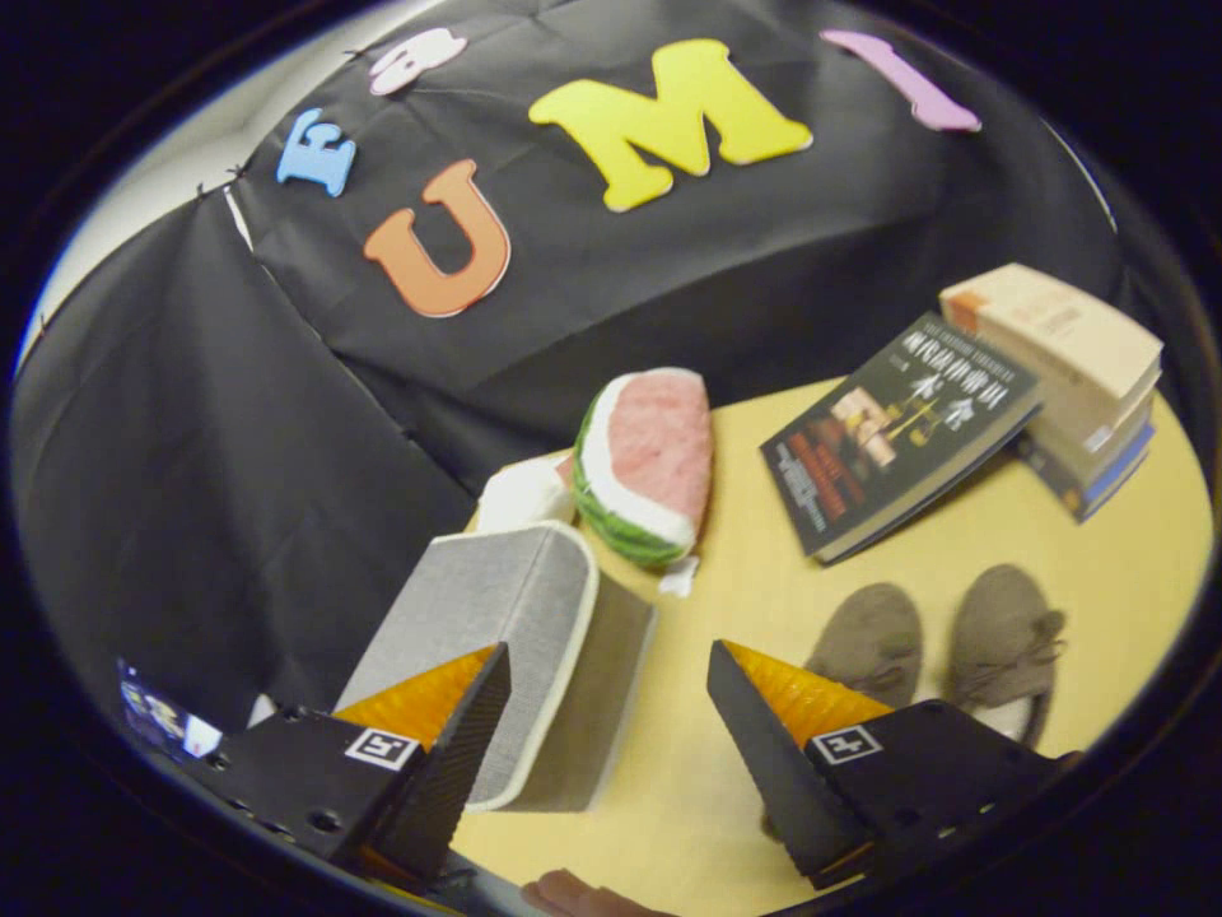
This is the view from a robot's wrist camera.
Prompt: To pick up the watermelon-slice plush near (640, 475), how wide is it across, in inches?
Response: Around 5.6 in

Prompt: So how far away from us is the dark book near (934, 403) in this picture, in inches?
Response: Around 10.9 in

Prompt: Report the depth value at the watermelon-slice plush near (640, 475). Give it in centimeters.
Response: Around 39.3 cm

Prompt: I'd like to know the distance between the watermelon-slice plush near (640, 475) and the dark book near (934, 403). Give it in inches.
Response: Around 11.4 in

